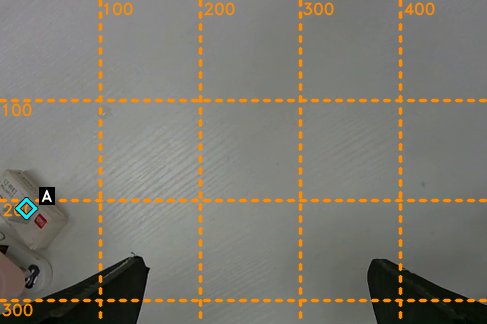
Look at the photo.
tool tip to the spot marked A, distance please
202 millimetres.
